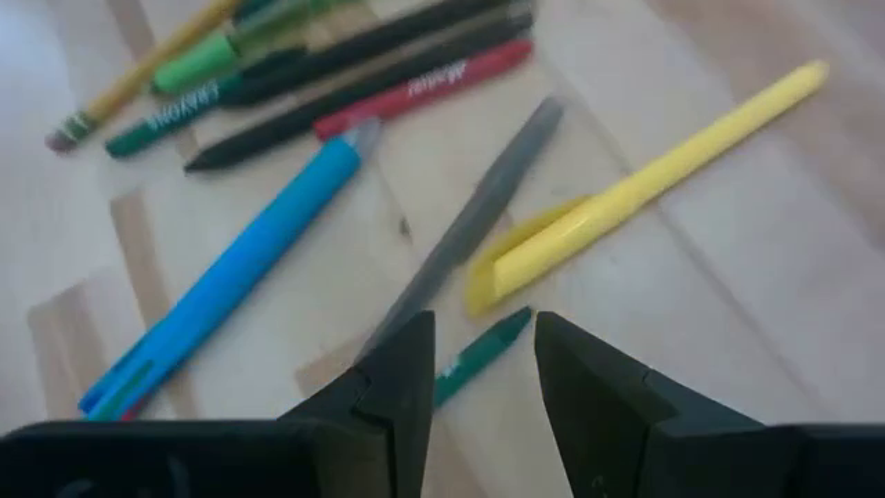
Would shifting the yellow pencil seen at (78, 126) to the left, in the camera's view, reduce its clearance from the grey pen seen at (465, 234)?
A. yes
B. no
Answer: B. no
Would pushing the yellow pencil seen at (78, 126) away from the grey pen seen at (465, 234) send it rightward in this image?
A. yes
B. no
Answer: B. no
